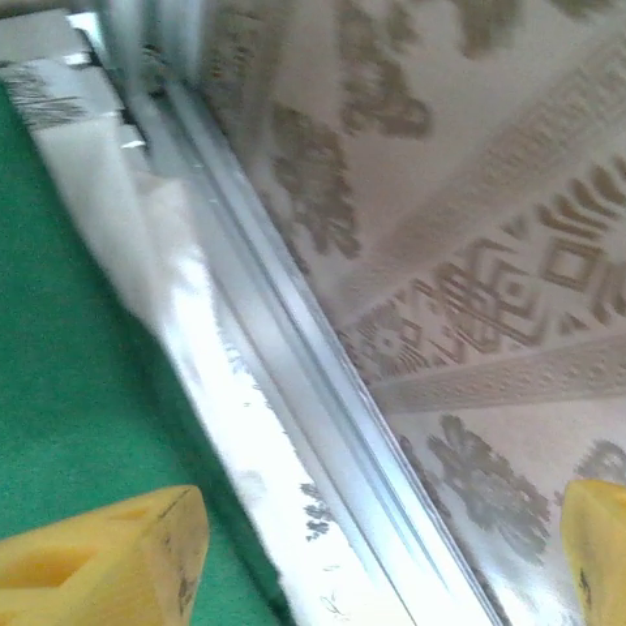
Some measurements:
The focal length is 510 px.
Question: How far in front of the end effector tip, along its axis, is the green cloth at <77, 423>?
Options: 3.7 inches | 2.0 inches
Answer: 2.0 inches

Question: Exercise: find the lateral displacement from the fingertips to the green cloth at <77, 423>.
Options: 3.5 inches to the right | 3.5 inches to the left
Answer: 3.5 inches to the left

